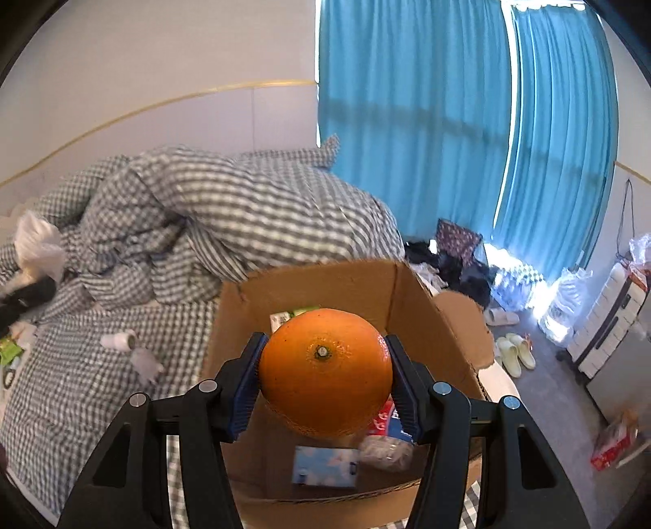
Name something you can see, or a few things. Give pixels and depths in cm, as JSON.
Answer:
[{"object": "pale blue tissue pack", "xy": [324, 466], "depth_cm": 22.7}, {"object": "cardboard box", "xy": [317, 285], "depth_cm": 35.1}]

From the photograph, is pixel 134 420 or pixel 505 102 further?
pixel 505 102

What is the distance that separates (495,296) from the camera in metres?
1.392

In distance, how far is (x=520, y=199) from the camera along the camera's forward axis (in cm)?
155.5

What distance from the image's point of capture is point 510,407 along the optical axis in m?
0.057

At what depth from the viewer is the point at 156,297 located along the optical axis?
510 mm

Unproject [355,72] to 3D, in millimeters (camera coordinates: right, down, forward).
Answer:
(166, -1113, 1066)

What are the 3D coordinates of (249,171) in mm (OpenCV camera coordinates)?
(-120, -159, 363)

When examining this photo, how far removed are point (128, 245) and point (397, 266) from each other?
0.550 m

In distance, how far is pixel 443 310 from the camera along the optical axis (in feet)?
0.819

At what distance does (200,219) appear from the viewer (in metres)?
0.345

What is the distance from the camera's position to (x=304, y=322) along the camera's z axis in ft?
0.316

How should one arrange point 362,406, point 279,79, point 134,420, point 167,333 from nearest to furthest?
point 134,420 → point 362,406 → point 167,333 → point 279,79

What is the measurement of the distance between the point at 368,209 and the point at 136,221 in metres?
0.467

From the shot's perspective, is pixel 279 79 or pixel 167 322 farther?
pixel 279 79

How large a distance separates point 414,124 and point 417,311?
147.0 centimetres

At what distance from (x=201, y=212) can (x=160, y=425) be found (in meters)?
0.335

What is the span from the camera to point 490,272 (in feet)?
5.221
